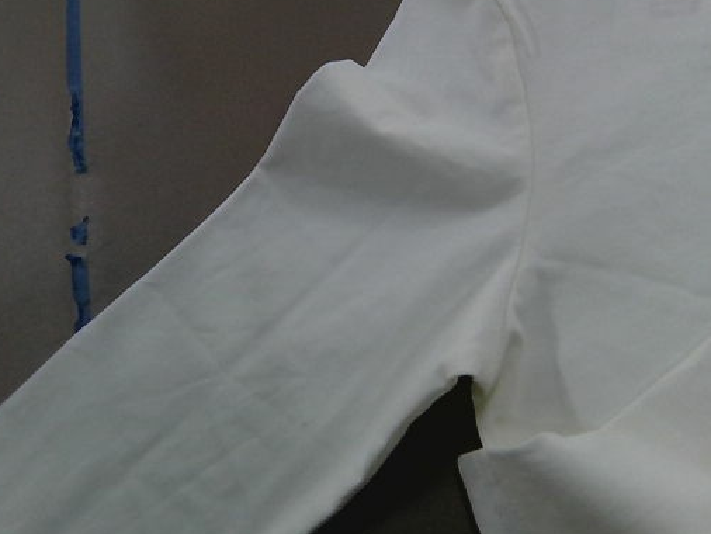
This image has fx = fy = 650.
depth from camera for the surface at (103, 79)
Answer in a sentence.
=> The distance from the camera to the surface at (103, 79) is 0.368 m.
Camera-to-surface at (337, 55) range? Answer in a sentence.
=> The distance between the lens and the surface at (337, 55) is 0.322 m.
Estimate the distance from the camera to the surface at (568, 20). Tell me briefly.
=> The depth at the surface at (568, 20) is 0.289 m.
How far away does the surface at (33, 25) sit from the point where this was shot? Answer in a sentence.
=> The surface at (33, 25) appears at a camera distance of 0.401 m.
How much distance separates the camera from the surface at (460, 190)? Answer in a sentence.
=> Along the camera's viewing axis, the surface at (460, 190) is 0.279 m out.
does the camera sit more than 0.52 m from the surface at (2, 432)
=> nope
